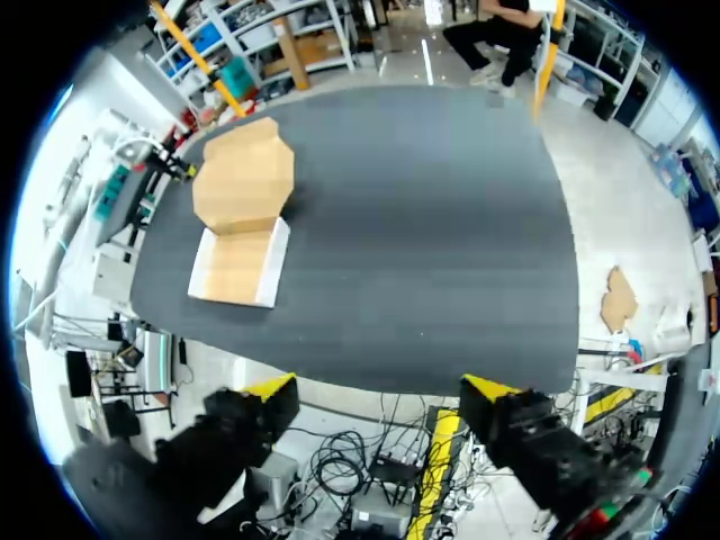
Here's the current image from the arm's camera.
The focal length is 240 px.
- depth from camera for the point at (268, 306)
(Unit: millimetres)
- approx. 343 mm
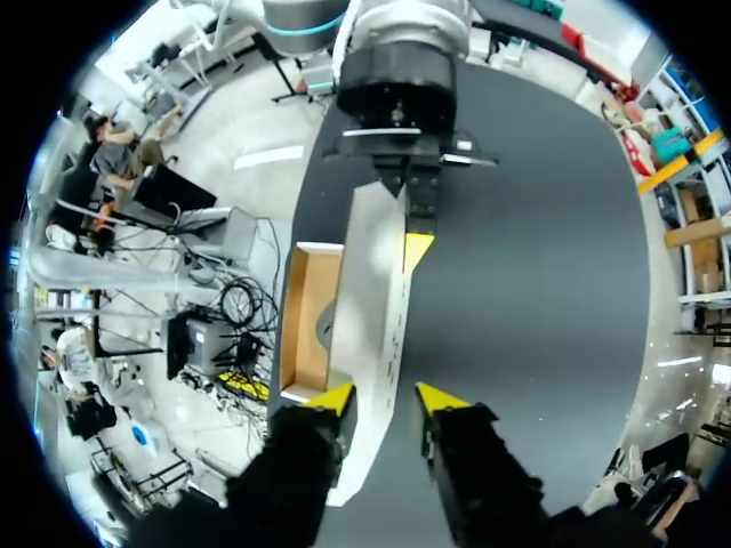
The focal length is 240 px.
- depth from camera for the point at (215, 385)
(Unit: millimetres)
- approx. 1105 mm
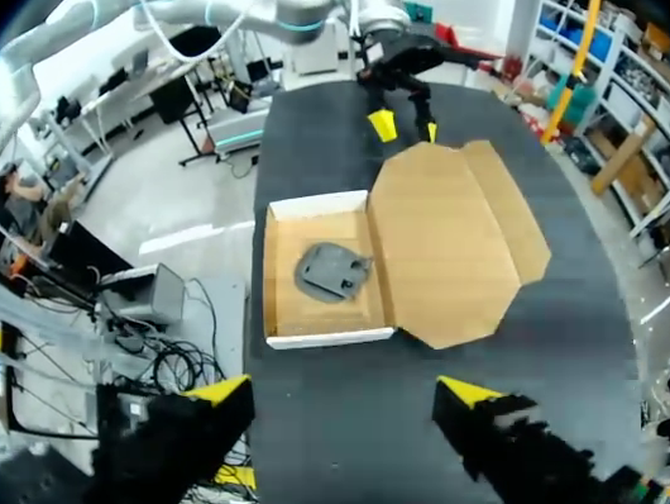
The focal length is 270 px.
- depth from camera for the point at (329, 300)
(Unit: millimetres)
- approx. 332 mm
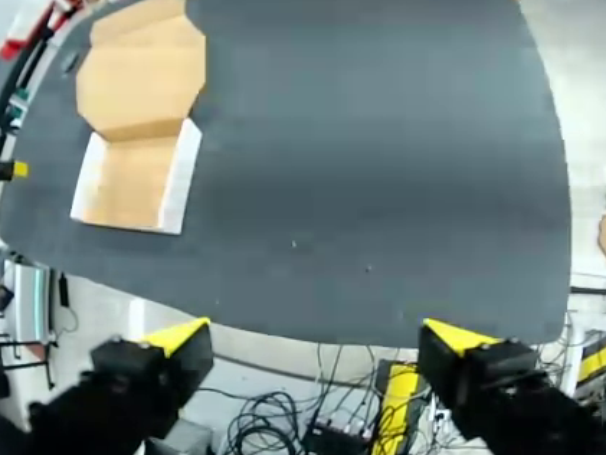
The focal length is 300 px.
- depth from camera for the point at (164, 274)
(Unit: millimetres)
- approx. 359 mm
